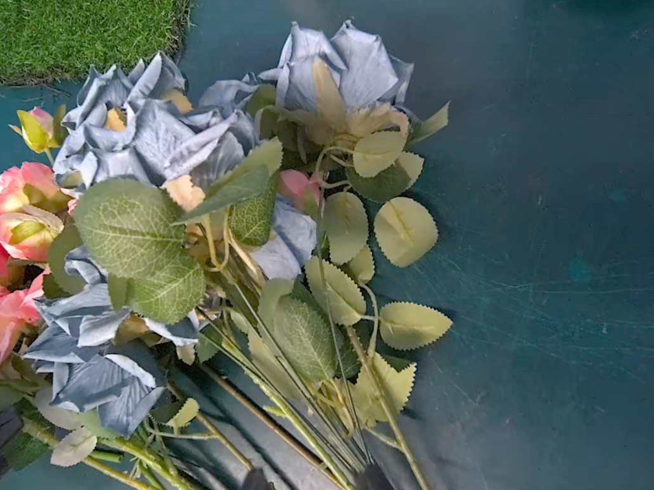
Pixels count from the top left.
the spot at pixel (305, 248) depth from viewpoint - 9.2 inches.
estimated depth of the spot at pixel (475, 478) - 9.6 inches.
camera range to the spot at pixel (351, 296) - 10.4 inches.
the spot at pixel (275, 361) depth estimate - 9.3 inches.
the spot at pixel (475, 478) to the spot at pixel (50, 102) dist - 18.3 inches.
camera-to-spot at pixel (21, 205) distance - 11.9 inches.
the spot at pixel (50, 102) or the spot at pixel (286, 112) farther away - The spot at pixel (50, 102).
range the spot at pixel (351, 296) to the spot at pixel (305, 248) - 1.9 inches.
